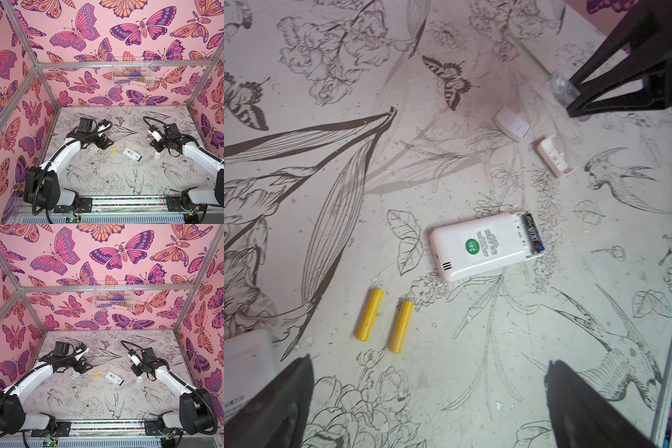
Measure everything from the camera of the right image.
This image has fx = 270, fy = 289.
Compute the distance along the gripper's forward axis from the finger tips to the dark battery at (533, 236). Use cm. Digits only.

20.6

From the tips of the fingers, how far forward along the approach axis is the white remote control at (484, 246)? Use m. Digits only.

0.181

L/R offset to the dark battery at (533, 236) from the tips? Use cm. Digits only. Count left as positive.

-12.3

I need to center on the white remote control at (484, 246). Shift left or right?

right

